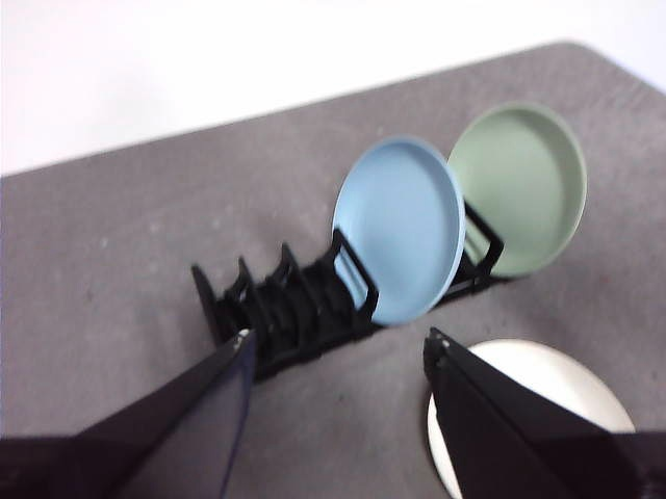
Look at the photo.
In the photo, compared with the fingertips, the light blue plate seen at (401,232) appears higher.
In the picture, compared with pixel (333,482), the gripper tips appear higher.
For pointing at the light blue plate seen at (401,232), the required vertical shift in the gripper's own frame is down.
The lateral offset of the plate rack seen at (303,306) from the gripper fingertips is 4.4 cm to the left.
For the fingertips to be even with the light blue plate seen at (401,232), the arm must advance 39.9 cm.
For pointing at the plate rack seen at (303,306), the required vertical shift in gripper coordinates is down.
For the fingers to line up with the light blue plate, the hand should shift 6.9 cm to the right.
